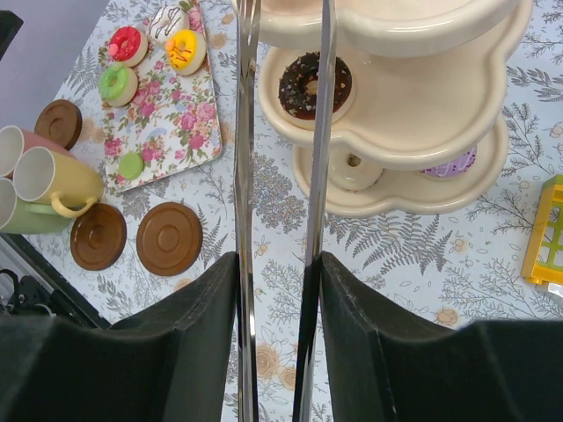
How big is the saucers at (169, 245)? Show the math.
True span ≈ 10.7 cm
Edges: (169, 202), (169, 275)
Span in pixels = 275 - 202 = 73 px
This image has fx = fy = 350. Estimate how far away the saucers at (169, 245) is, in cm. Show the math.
Depth = focal length * true span / span in pixels = 350 * 10.7 / 73 = 51.3 cm
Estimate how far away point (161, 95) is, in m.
0.57
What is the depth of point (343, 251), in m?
0.43
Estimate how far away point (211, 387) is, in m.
0.09
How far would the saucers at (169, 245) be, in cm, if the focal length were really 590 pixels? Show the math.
Depth = focal length * true span / span in pixels = 590 * 10.7 / 73 = 86.5 cm
